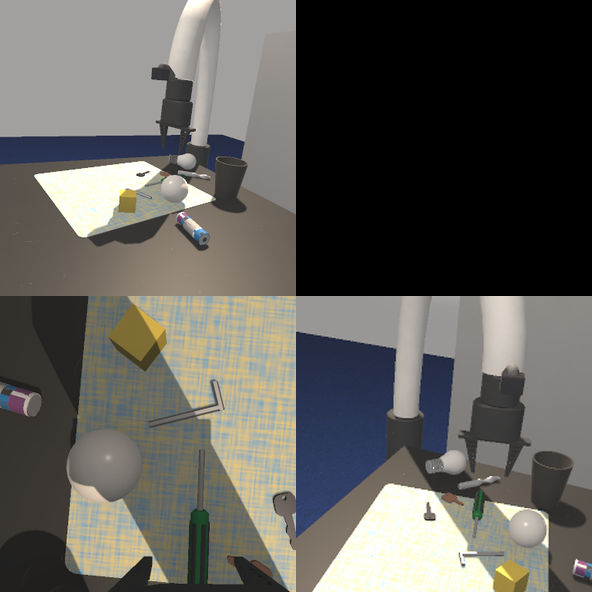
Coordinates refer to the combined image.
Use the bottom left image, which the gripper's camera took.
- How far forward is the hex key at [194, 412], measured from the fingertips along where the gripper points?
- The hex key at [194, 412] is 8.0cm ahead.
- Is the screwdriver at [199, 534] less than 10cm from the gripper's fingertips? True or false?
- true
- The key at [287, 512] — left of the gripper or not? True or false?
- false
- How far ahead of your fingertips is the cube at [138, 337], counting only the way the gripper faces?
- Approximately 5.5cm.
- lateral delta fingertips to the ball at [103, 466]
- 5.9cm left, more or less.
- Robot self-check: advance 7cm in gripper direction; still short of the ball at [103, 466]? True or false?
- false
